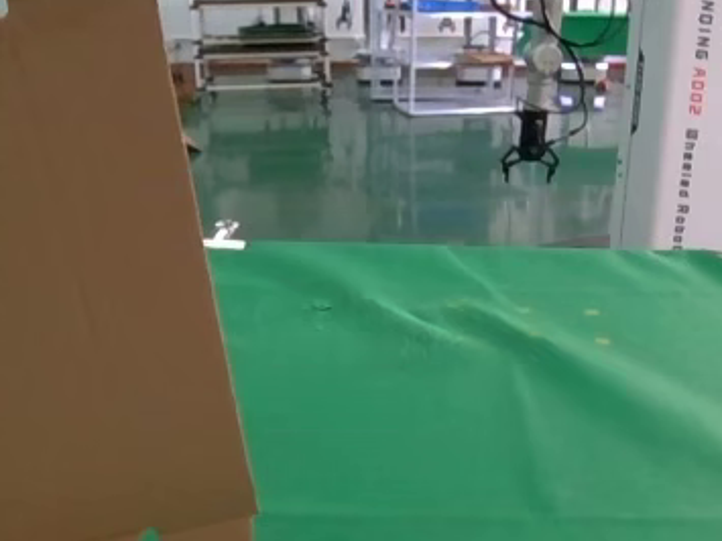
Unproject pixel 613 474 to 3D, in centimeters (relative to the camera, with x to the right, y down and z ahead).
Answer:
(14.7, 11.9, 45.2)

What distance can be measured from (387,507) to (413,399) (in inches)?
4.91

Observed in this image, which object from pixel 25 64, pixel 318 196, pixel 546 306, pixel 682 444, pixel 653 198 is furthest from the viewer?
pixel 318 196

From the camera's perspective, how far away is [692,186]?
1.851 meters

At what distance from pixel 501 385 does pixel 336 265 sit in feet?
0.832

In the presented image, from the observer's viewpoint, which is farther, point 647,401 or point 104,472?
point 647,401

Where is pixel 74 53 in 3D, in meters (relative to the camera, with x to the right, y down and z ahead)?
(-0.092, -0.069, 0.263)

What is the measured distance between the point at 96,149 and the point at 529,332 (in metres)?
0.442

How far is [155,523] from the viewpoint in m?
0.319

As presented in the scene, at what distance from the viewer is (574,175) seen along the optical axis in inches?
145.00

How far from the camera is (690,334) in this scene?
64.8cm

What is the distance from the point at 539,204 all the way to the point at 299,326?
9.074 ft

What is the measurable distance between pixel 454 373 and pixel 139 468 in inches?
12.20

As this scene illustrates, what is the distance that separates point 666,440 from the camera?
48.9 centimetres

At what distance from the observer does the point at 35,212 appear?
10.76 inches

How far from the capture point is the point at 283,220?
3.109 meters

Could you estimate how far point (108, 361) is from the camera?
0.965 feet

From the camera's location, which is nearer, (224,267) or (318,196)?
(224,267)

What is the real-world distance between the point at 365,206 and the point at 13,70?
3016mm

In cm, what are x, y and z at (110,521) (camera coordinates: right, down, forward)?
(-9.8, 9.9, 31.4)

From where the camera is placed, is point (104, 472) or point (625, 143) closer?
point (104, 472)

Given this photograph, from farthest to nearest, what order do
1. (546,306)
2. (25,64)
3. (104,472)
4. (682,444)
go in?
(546,306) → (682,444) → (104,472) → (25,64)

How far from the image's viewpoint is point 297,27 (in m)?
4.806
